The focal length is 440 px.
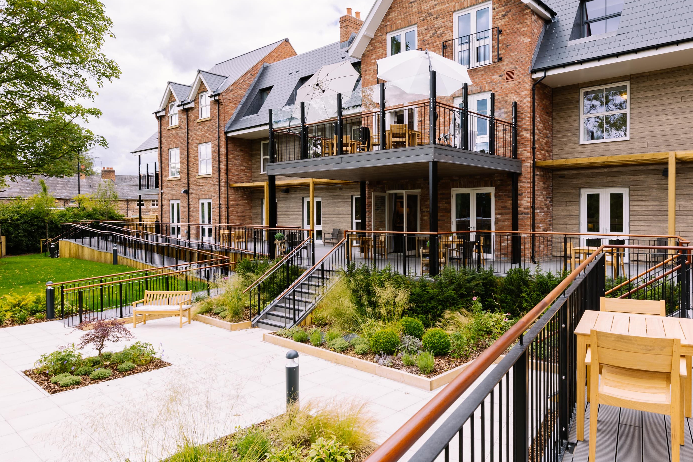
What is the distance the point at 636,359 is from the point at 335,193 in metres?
17.7

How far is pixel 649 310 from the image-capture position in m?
4.20

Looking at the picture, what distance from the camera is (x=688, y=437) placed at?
321 centimetres

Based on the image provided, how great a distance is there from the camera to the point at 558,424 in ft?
10.3

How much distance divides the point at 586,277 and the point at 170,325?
35.2ft

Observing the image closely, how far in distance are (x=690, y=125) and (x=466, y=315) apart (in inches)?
342

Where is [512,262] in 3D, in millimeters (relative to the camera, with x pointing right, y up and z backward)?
(4735, -878, -12132)

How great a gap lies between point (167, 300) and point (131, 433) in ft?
24.2

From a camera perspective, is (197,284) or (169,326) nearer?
(169,326)

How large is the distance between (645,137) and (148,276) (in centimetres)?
1598

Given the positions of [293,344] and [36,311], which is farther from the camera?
[36,311]

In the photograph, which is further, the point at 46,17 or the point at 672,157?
the point at 46,17

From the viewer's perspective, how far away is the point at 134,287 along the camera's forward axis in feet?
51.1

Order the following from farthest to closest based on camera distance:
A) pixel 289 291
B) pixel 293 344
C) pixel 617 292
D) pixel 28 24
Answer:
pixel 28 24 → pixel 289 291 → pixel 293 344 → pixel 617 292

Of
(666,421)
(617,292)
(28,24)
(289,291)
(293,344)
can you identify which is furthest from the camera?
(28,24)

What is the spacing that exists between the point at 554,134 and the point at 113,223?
76.4 ft

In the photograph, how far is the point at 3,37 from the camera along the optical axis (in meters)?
14.8

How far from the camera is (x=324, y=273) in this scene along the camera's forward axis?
12485 mm

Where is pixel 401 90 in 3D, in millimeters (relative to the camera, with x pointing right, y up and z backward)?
(1720, 4303, -13100)

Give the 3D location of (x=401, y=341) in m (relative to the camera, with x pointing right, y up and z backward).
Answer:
(1.09, -2.09, -8.48)

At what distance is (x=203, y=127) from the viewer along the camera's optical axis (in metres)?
24.7

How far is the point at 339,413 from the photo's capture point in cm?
539

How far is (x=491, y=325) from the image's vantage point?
840 centimetres
